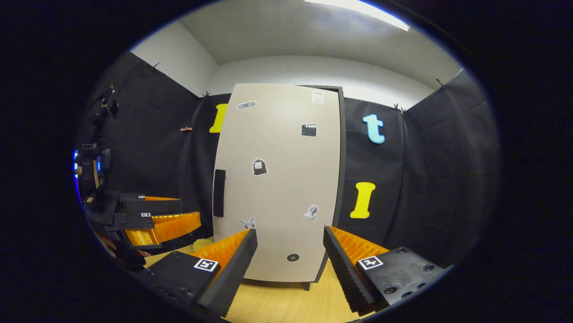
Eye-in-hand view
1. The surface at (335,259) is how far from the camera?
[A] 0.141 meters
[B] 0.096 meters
B
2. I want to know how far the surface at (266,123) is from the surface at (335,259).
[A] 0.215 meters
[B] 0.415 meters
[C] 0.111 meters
B
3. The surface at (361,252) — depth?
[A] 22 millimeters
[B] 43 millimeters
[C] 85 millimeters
C
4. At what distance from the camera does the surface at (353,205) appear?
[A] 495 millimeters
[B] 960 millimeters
B
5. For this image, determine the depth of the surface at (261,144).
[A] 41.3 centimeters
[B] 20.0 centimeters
A
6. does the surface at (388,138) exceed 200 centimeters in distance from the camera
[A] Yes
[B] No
B
